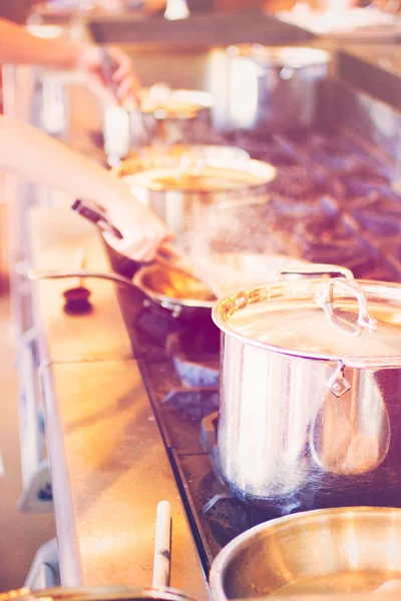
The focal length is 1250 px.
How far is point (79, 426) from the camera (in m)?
1.843
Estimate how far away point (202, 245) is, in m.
2.374
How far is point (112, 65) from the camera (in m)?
2.692
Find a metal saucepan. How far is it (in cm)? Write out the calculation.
Location: (182, 283)
Endpoints: (32, 279), (299, 263)
Size in the image = sqrt((299 - 32)**2 + (279 - 263)**2) = 267 px
Actual size ~ 46.0 cm
Distance = focal length * actual size / size in the image = 1250 * 46.0 / 267 = 215.4 cm
